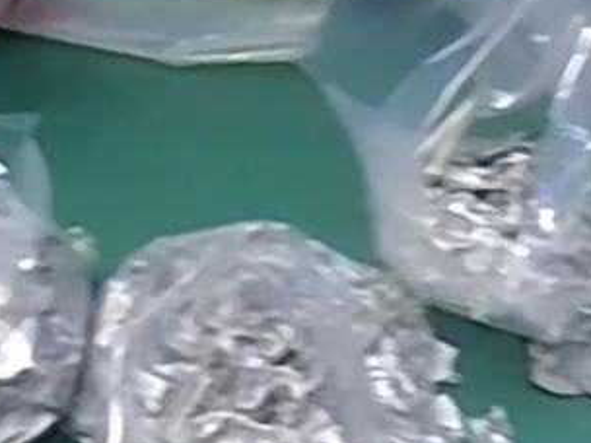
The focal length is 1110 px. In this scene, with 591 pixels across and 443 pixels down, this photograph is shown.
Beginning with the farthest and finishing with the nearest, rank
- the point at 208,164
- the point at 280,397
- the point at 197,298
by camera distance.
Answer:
the point at 208,164 > the point at 197,298 > the point at 280,397

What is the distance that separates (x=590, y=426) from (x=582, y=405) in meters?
0.012

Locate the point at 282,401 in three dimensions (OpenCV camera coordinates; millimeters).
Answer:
(-5, 69, 428)

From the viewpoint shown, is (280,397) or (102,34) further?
(102,34)

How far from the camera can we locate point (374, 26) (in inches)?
26.60

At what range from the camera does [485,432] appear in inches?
19.80

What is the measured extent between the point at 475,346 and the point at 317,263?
3.66 inches

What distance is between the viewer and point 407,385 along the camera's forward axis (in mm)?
481

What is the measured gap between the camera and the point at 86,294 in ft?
1.658

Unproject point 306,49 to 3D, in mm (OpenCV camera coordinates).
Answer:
(7, -105, 678)

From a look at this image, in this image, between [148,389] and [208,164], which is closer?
[148,389]

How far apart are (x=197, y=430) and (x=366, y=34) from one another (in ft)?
1.085

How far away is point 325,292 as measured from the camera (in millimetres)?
489

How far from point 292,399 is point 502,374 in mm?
141

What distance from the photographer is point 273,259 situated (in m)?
0.482

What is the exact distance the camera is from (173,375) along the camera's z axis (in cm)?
45.2

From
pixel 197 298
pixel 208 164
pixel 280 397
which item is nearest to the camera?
pixel 280 397

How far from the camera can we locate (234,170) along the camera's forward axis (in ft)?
2.082

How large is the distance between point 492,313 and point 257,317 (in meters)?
0.126

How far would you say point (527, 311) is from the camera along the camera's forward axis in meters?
0.521

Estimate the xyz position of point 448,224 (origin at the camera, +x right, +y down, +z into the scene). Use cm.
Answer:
(7.6, 0.1, 55.6)

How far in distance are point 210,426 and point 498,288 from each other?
17.3cm
